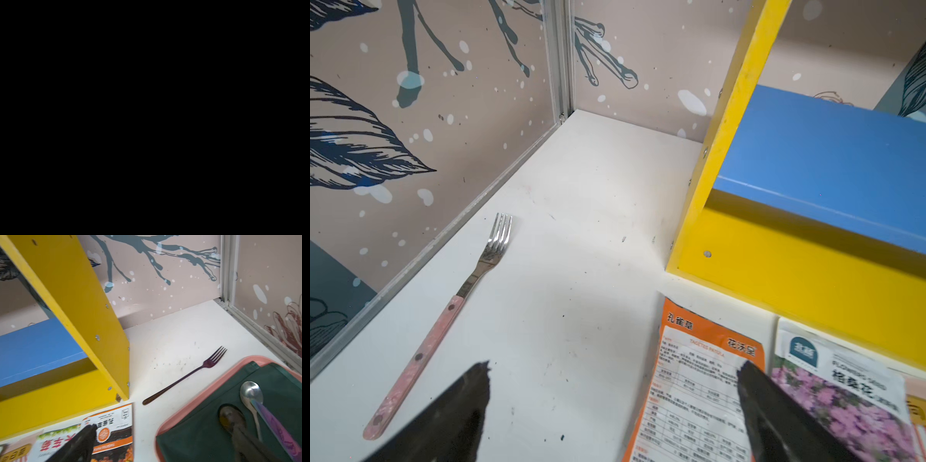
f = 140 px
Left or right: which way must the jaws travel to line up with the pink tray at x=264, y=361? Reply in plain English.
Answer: To center on the pink tray at x=264, y=361, the arm must translate right.
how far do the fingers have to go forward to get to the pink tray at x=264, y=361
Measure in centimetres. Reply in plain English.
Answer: The axial distance from the jaws to the pink tray at x=264, y=361 is 18.2 cm.
